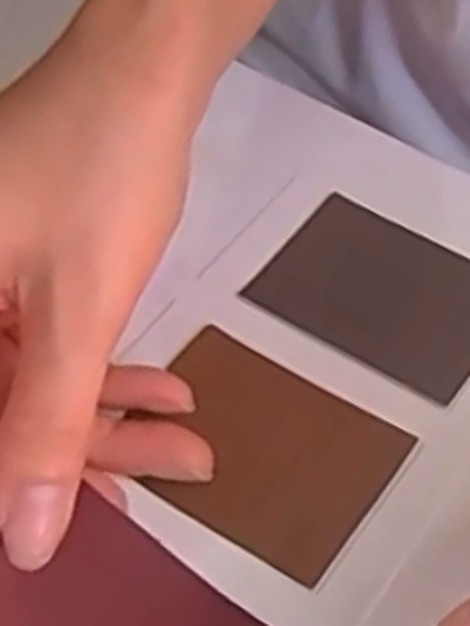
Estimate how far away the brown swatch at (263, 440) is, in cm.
27.9
